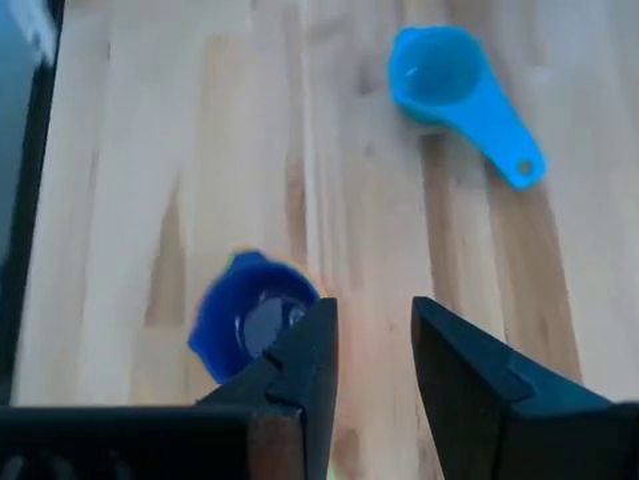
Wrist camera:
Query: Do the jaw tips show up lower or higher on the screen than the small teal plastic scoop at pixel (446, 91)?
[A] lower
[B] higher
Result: A
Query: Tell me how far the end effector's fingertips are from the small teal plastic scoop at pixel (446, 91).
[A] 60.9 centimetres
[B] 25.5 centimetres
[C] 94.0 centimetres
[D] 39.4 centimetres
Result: B
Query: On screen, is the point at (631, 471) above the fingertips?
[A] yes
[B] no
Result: B
